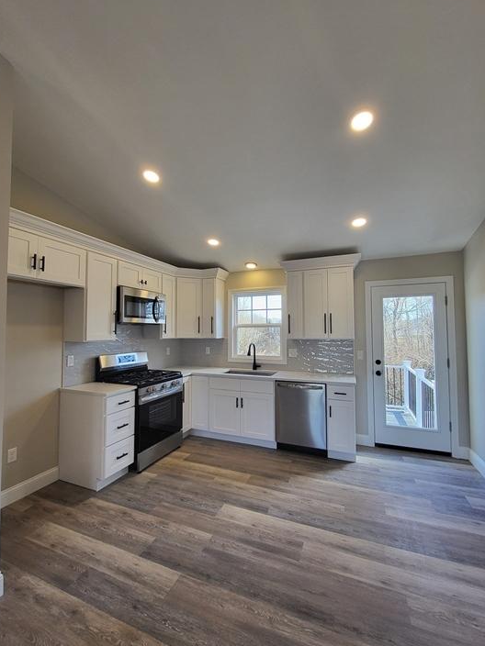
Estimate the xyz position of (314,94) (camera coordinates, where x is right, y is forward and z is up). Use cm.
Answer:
(46, 178, 146)

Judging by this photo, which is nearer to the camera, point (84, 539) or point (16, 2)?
point (16, 2)

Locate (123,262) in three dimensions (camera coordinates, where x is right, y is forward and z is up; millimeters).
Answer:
(-1398, 3222, 705)

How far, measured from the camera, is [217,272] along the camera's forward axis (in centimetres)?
425

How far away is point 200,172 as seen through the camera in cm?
249

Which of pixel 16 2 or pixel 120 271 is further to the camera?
pixel 120 271

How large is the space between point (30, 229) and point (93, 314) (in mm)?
918

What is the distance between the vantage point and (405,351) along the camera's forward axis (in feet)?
11.9

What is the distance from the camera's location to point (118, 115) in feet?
6.60

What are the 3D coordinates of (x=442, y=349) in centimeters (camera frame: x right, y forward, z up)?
(246, 349, -32)

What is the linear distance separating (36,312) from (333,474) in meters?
3.40

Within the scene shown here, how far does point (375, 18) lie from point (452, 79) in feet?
1.98

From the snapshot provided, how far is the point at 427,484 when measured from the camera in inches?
110

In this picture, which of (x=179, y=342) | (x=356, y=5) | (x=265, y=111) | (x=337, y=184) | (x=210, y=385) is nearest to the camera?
(x=356, y=5)

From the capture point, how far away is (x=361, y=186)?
2497mm

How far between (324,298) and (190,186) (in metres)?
2.13

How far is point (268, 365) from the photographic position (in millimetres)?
4261

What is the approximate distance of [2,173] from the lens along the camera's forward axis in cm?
160

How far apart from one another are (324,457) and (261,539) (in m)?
1.62

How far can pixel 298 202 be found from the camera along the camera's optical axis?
2.80m

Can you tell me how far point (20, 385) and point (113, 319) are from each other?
3.37 feet

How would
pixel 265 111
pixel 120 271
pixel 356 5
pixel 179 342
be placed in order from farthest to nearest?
pixel 179 342, pixel 120 271, pixel 265 111, pixel 356 5
